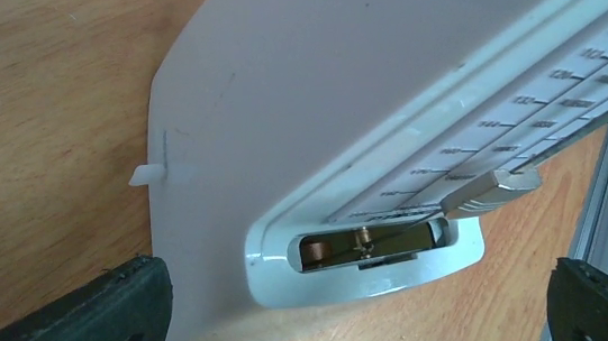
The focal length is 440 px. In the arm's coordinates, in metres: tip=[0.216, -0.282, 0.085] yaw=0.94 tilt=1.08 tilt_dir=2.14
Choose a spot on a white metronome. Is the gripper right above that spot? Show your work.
White metronome: at (447, 19)
Going straight down, the gripper lands at: (331, 290)
Error right in the picture ≈ -0.019 m, after correcting for the viewing angle (in raw pixels, the point is right of the landing spot)
Error up in the picture ≈ 0.027 m
Picture right, in the arm's axes = (cos(yaw), sin(yaw)) = (cos(0.94), sin(0.94)) = (0.590, 0.808)
Picture up, in the arm's axes = (-sin(yaw), cos(yaw)) = (-0.808, 0.590)
Move = error right × picture right + error up × picture up = -0.019 × (0.590, 0.808) + 0.027 × (-0.808, 0.590) = (-0.033, 0.001) m
New position = tip + move = (0.216, -0.282) + (-0.033, 0.001) = (0.183, -0.281) m
Length of the move = √((-0.033)² + 0.001²) = 0.033 m
Lined up (within 0.02 m)? 0.033 ≥ 0.02, so no
